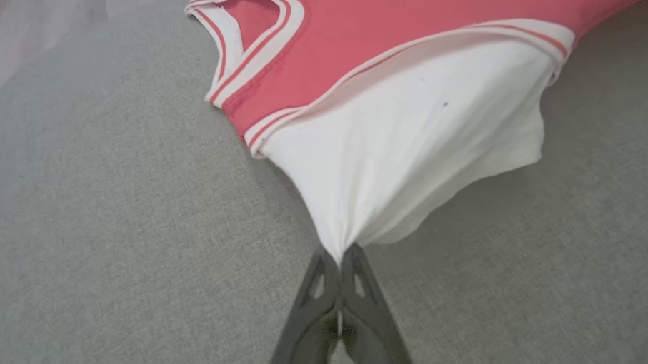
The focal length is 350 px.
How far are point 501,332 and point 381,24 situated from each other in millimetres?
190

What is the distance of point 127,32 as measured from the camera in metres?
0.33

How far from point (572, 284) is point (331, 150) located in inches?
4.87

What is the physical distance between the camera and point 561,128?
0.596ft

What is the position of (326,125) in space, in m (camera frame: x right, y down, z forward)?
(0.001, -0.023, 0.149)

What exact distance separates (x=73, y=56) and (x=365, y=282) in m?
0.37

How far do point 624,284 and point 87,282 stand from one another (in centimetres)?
26.3

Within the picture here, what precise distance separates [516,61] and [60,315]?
0.25m

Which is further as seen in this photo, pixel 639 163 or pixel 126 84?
pixel 126 84

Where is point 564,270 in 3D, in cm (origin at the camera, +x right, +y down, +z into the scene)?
(10.9, 4.0, 14.9)

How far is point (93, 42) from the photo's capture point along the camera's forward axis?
0.34m

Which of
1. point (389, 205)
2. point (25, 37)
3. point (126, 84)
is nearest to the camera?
point (389, 205)

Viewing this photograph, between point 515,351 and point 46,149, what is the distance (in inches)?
12.54

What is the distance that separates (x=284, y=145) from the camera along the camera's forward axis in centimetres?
15.1

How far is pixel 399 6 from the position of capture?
0.24m

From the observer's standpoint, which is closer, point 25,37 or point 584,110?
point 584,110

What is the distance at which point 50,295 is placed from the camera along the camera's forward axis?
18.2 cm

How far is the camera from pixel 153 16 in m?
0.34

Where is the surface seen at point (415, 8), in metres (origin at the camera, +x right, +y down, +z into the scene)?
(0.058, -0.109, 0.230)

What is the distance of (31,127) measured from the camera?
0.28 m

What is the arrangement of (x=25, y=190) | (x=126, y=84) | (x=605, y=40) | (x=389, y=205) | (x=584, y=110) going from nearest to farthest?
(x=389, y=205) → (x=584, y=110) → (x=605, y=40) → (x=25, y=190) → (x=126, y=84)

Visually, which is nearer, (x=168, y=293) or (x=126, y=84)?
(x=168, y=293)

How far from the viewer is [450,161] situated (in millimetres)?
130
